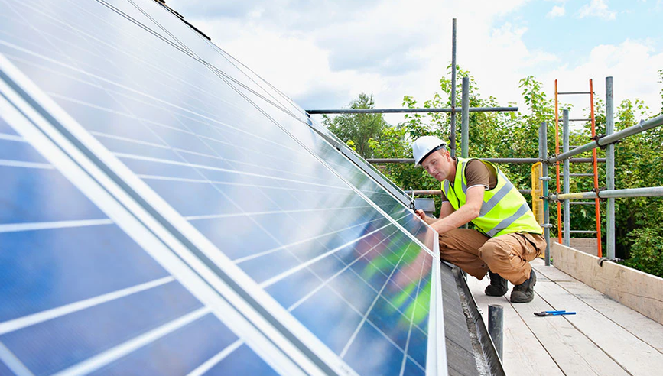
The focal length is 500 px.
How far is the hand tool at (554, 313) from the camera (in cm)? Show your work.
Edges: (533, 314), (576, 312)
Actual size across the view: about 29.5 cm
Size in pixels = sqrt((576 - 533)^2 + (314 - 312)^2) = 43 px
Distance from the camera = focal length * actual size / size in pixels = 500 * 29.5 / 43 = 343.0 cm
